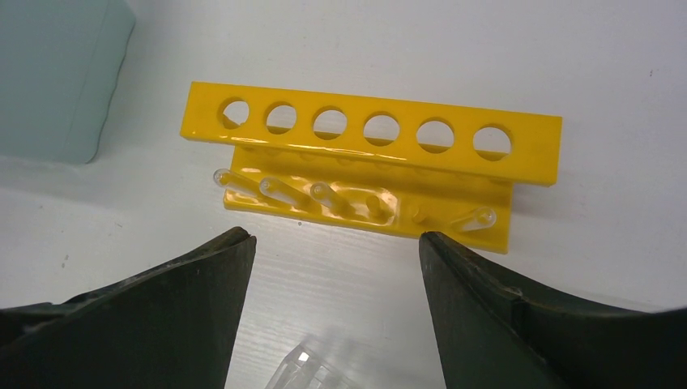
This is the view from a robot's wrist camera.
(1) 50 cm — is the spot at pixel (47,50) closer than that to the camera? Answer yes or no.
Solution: yes
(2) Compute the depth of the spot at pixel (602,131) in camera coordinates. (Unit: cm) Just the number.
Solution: 27.3
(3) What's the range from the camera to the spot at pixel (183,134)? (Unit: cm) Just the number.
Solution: 22.7
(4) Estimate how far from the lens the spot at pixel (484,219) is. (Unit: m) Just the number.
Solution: 0.196
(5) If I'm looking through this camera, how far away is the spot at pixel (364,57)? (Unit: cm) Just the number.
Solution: 31.4
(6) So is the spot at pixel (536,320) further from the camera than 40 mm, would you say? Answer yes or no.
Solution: yes
